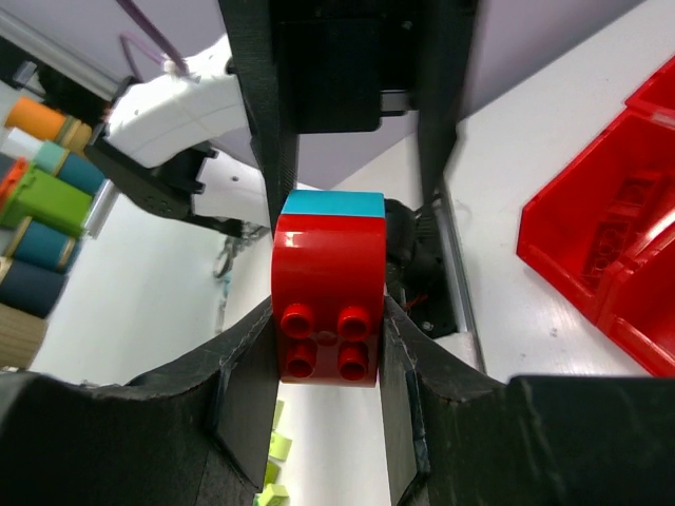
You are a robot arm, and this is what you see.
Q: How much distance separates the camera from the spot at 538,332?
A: 44.9 cm
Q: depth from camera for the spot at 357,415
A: 58.3 cm
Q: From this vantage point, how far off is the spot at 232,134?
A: 74.8 cm
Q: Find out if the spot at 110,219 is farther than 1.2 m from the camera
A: yes
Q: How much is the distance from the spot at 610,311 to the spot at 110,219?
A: 248.3 cm
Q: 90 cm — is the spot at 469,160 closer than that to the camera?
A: yes
